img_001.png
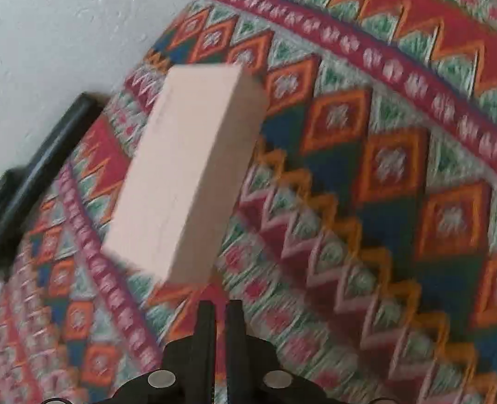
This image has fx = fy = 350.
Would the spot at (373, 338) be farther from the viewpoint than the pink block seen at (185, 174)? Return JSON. {"answer": false}
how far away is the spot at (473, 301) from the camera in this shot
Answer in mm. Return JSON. {"answer_mm": 124}
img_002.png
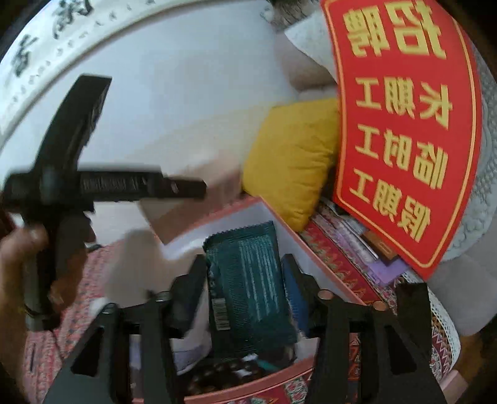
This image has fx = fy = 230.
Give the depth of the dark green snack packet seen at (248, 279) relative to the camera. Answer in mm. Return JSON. {"answer_mm": 97}
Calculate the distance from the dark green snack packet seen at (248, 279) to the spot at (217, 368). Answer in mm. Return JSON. {"answer_mm": 293}
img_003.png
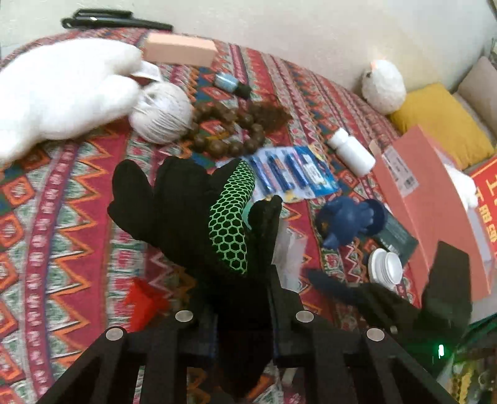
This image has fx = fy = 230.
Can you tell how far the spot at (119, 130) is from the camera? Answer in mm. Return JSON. {"answer_mm": 210}
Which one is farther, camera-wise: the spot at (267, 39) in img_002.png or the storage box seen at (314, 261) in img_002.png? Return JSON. {"answer": "spot at (267, 39) in img_002.png"}
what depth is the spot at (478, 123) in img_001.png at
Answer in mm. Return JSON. {"answer_mm": 141}
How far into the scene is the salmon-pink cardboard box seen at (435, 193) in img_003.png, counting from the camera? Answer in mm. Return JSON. {"answer_mm": 272}
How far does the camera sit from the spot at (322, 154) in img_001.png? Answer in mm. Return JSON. {"answer_mm": 176}
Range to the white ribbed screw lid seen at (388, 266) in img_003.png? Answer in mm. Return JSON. {"answer_mm": 244}
